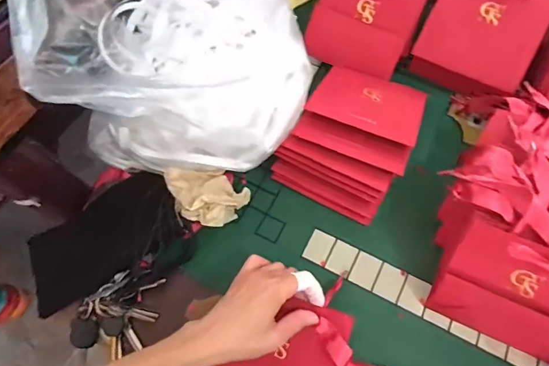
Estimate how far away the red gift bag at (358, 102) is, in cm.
53.4
